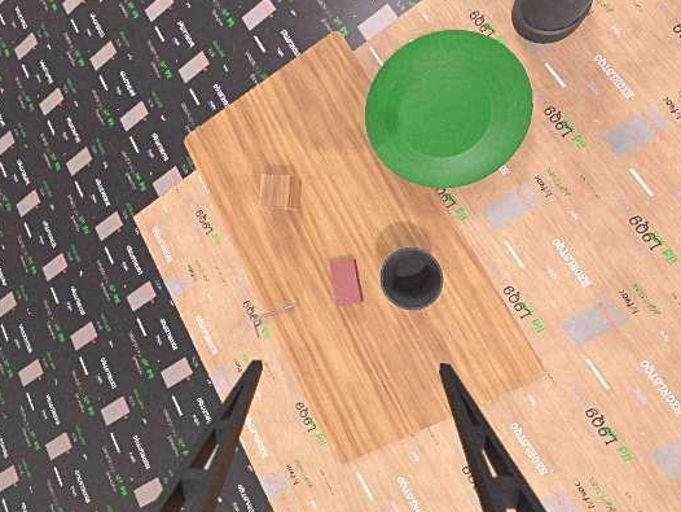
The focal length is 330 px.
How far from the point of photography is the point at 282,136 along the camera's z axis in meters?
0.503

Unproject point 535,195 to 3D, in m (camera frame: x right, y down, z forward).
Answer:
(0.259, -0.084, 0.420)

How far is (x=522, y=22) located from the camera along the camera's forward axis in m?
0.391

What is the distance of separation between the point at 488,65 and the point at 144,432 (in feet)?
5.260

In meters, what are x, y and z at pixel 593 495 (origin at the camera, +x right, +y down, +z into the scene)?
(0.310, 0.286, 0.427)

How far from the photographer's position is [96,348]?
139.0 centimetres

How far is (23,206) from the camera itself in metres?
1.468

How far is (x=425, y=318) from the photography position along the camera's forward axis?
46.3cm

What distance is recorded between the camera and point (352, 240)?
48.3 centimetres

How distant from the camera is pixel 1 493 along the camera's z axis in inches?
60.82

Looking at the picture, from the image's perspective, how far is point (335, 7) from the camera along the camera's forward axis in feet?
3.499

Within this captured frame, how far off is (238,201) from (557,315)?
1.580 ft

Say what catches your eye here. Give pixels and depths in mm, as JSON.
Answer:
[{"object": "plate", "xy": [448, 109], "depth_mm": 434}, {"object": "cup", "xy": [411, 279], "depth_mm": 461}, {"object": "block", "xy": [346, 283], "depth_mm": 470}, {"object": "hex key", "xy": [269, 315], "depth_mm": 521}]
